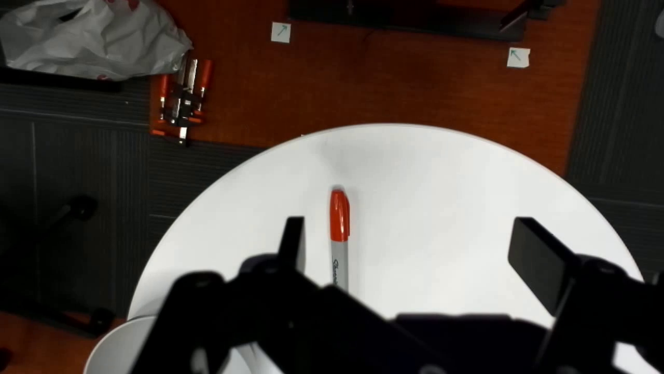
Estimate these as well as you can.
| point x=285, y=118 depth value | 110.6cm |
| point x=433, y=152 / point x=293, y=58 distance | 79.5cm |
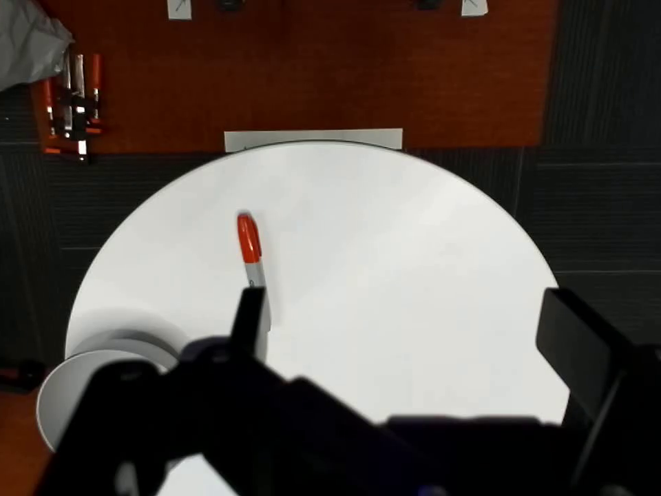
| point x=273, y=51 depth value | 115.9cm |
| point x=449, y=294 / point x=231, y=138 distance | 81.1cm |
